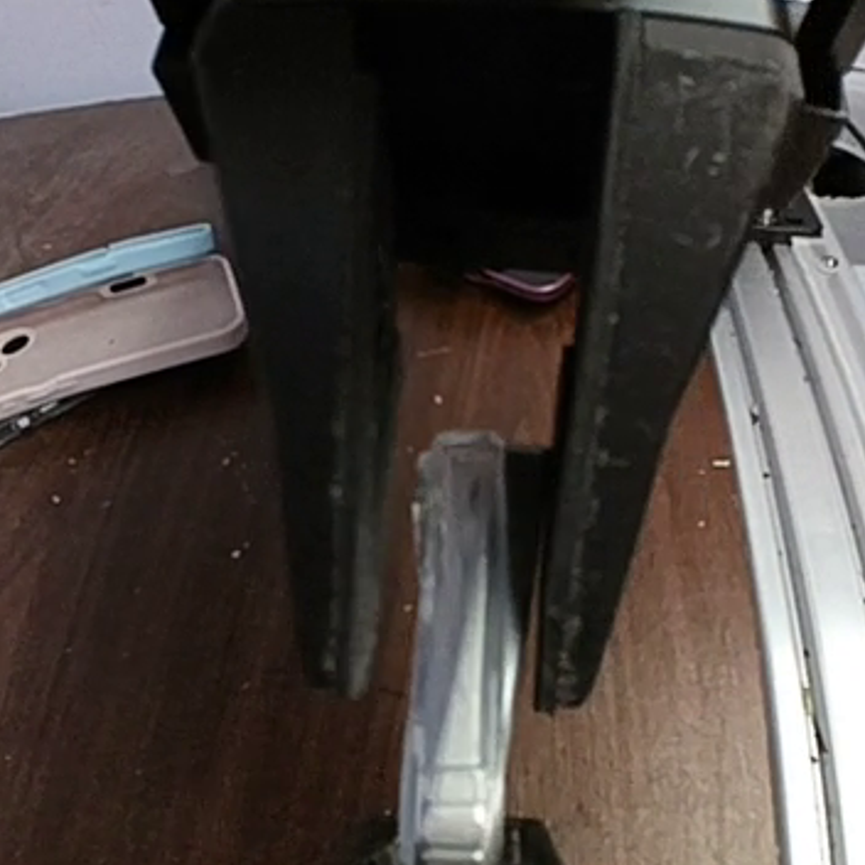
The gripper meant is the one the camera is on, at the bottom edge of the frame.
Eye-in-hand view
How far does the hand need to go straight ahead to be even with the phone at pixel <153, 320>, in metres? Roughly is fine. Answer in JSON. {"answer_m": 0.30}
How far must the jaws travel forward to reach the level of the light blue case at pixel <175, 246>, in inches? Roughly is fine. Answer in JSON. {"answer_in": 13}
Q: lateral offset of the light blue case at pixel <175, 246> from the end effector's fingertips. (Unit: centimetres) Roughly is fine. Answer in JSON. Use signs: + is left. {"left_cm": 14}
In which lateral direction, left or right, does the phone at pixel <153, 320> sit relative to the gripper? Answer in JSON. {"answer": "left"}
